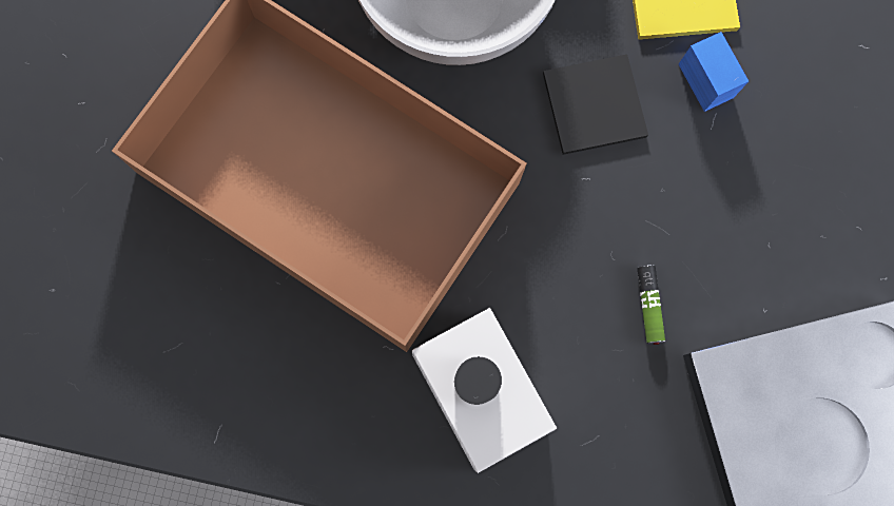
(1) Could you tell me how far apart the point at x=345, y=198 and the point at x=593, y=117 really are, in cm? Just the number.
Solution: 15.5
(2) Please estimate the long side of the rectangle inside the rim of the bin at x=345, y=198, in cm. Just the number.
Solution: 18.8
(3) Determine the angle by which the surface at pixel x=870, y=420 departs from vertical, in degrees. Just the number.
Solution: 90
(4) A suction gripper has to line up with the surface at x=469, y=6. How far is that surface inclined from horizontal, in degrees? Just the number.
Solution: 0
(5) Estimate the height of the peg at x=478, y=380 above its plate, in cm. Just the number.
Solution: 2.1
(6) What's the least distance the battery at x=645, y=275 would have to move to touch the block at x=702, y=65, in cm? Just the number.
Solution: 10.2
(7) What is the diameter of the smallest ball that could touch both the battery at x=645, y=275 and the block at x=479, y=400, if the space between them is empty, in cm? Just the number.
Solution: 7.3
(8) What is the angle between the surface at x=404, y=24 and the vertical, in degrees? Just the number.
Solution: 48
